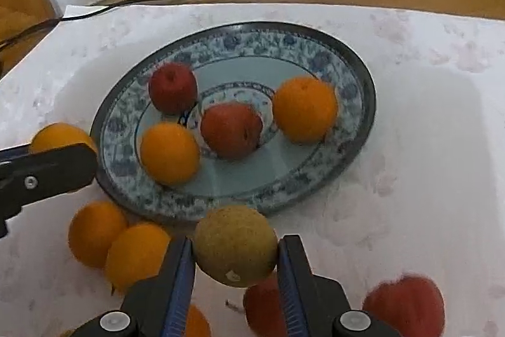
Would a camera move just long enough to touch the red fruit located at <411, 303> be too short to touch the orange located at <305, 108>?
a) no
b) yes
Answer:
b
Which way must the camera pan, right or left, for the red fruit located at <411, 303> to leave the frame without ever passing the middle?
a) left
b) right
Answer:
a
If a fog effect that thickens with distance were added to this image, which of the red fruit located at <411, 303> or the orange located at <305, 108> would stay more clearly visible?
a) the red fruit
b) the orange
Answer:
a
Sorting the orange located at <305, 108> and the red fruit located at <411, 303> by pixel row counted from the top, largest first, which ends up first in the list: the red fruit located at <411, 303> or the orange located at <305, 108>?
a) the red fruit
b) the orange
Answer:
a
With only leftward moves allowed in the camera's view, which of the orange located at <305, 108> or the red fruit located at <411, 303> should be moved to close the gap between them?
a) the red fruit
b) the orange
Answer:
a
